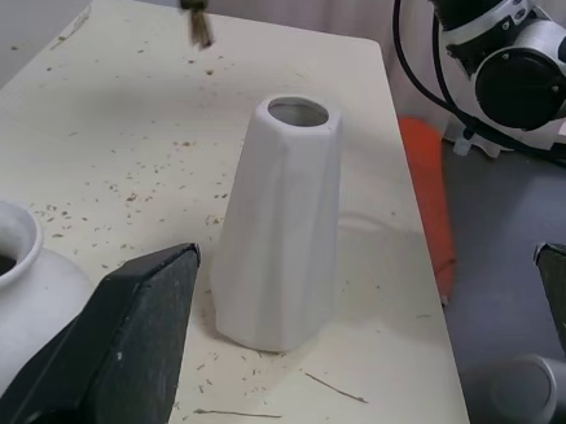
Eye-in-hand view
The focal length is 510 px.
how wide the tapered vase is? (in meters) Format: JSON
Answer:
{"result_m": 0.058}
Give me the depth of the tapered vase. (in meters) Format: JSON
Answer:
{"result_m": 0.251}
